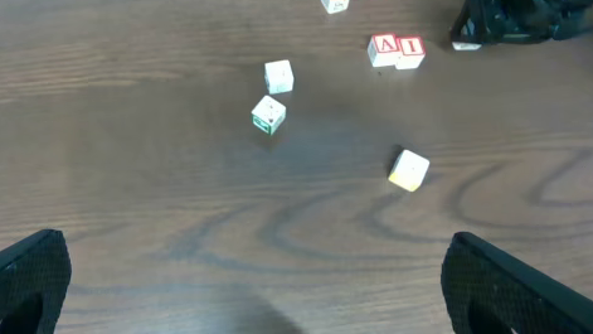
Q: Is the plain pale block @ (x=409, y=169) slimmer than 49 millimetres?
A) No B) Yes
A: B
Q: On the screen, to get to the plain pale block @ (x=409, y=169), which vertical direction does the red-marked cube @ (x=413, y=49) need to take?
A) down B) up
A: A
